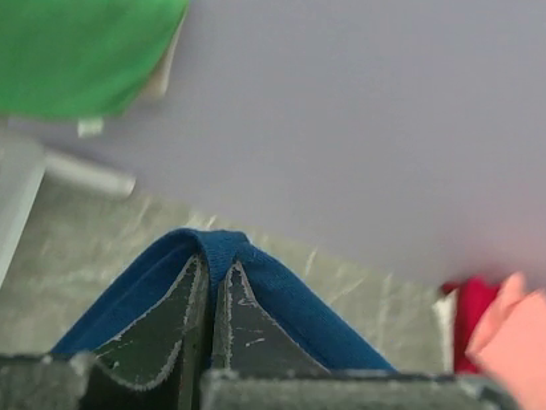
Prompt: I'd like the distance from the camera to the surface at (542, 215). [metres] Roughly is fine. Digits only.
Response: 0.79

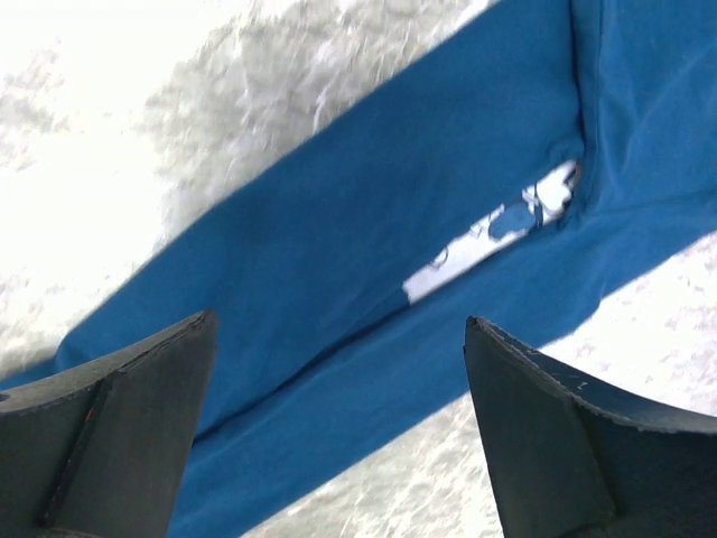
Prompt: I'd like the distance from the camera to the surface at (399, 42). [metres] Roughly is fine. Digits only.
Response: 0.22

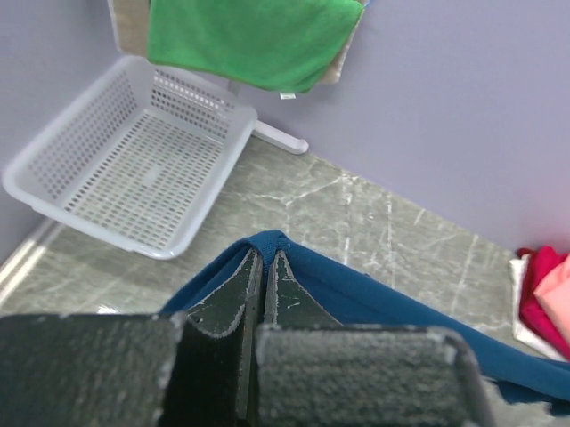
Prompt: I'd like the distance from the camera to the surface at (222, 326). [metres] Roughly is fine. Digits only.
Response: 0.07

